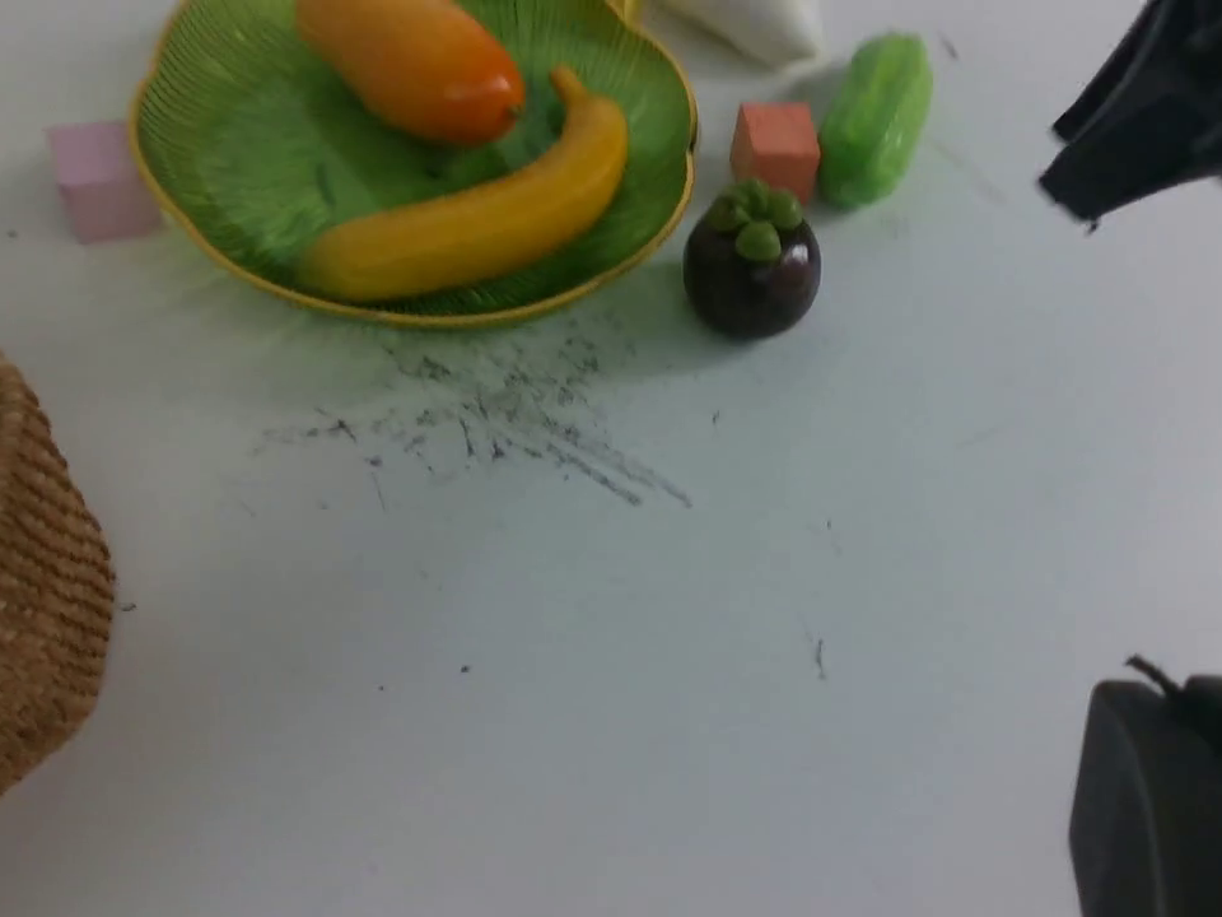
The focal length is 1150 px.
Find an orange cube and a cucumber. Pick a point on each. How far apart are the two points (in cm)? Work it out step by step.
Orange cube: at (774, 144), depth ~ 52.5 cm
Cucumber: at (876, 119), depth ~ 53.5 cm
Offset in the image plane ~ 5.0 cm
Depth offset = 53.5 - 52.5 = 1.0 cm
Distance = sqrt(offset in the image plane**2 + depth offset**2) = sqrt(5.0**2 + 1.0**2) = 5.1 cm
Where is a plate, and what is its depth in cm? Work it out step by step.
Position in the image: (270, 161)
Edges: (138, 163), (691, 163)
Size in pixels = 691 - 138 = 553 px
Real size ~ 22.6 cm
Distance = focal length * real size / size in pixels = 1150 * 22.6 / 553 = 47.0 cm
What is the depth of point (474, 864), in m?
0.373
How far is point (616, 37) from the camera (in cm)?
54.9
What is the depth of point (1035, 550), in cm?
47.0
